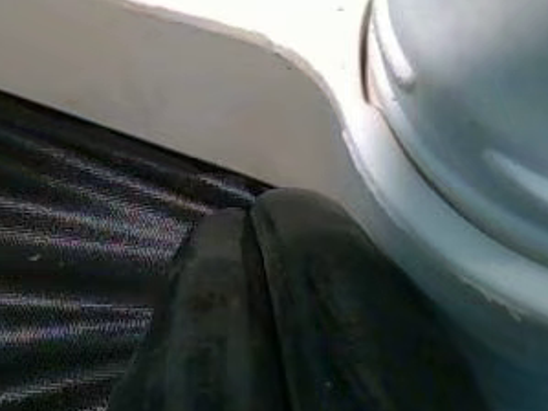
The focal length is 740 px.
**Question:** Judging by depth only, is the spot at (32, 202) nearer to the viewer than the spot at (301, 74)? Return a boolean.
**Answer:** false

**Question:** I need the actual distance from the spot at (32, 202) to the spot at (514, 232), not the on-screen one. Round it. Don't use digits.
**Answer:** eight centimetres

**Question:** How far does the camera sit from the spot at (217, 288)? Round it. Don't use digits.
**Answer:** seven centimetres

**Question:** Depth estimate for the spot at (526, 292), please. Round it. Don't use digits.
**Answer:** seven centimetres

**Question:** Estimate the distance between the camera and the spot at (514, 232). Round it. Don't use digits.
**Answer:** seven centimetres

